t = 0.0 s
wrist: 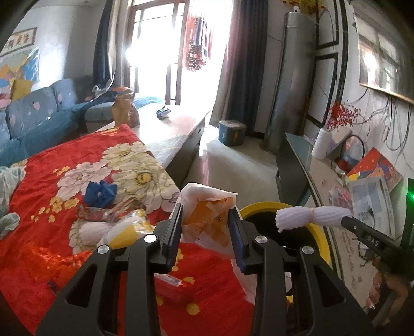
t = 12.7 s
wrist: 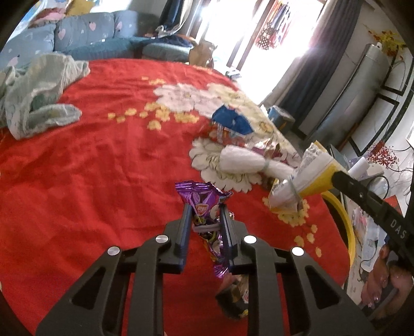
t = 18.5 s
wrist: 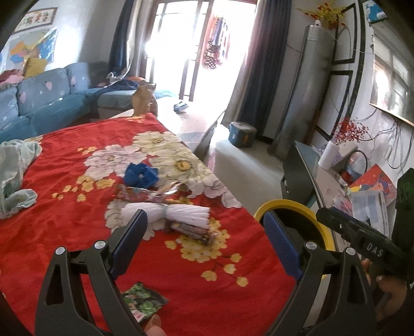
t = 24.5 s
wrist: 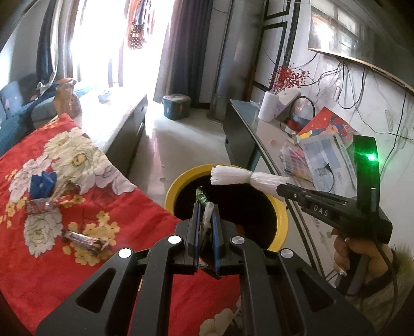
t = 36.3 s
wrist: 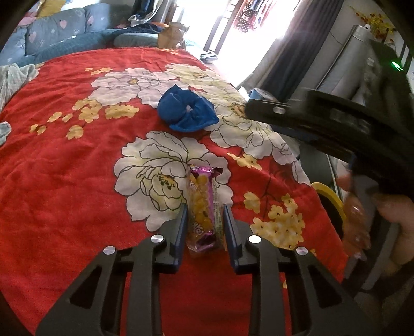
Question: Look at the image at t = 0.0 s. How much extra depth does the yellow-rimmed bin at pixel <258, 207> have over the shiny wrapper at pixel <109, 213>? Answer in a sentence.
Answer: The distance from the camera to the yellow-rimmed bin at pixel <258, 207> exceeds that to the shiny wrapper at pixel <109, 213> by 6 in.

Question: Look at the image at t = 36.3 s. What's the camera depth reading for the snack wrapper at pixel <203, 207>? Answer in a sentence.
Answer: In camera coordinates, the snack wrapper at pixel <203, 207> has a depth of 4 in.

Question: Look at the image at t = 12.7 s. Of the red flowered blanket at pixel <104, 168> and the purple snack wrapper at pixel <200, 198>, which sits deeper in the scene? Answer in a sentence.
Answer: Of the two, the red flowered blanket at pixel <104, 168> and the purple snack wrapper at pixel <200, 198>, the farther is the red flowered blanket.

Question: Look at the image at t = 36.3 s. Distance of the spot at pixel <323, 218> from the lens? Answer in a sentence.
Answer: The distance between the camera and the spot at pixel <323, 218> comes out to 7 in.

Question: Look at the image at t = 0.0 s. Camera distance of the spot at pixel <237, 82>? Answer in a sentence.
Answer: By my estimate, the spot at pixel <237, 82> is 67 in from the camera.

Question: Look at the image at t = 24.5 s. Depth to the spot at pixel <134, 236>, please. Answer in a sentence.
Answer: Relative to the camera, the spot at pixel <134, 236> sits at a depth of 7 in.

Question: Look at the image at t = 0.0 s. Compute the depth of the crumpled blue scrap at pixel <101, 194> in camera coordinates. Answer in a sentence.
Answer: In camera coordinates, the crumpled blue scrap at pixel <101, 194> has a depth of 10 in.

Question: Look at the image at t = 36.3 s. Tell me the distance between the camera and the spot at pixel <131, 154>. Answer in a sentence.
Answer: The distance between the lens and the spot at pixel <131, 154> is 5 in.

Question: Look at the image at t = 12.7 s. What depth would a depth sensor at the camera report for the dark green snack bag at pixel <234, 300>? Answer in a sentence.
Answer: The picture puts the dark green snack bag at pixel <234, 300> at a depth of 4 in.

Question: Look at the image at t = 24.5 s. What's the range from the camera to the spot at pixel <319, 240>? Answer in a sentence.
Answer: Looking through the camera, the spot at pixel <319, 240> is about 14 in away.

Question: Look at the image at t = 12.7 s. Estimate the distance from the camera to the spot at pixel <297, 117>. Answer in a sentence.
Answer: The spot at pixel <297, 117> sits 69 in from the camera.

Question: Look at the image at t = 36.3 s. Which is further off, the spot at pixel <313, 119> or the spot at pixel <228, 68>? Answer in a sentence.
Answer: Given the spot at pixel <313, 119> and the spot at pixel <228, 68>, the farther one from the lens is the spot at pixel <228, 68>.

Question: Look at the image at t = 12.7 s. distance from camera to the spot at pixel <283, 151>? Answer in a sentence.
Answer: The range from the camera to the spot at pixel <283, 151> is 12 in.

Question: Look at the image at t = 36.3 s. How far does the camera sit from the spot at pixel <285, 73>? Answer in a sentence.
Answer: The spot at pixel <285, 73> sits 57 in from the camera.

